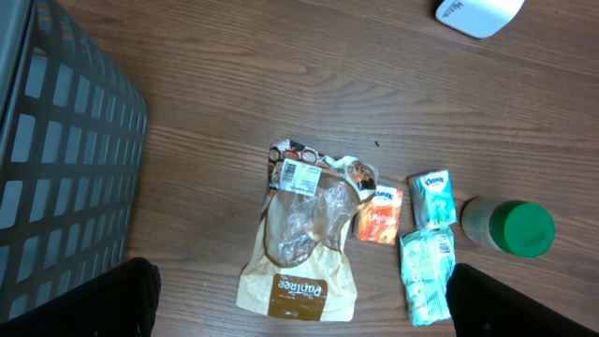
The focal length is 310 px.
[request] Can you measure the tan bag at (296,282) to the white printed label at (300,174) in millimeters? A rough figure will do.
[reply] around 133 mm
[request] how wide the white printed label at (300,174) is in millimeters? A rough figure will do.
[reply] around 47 mm
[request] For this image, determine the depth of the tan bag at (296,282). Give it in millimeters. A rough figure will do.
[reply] around 375 mm
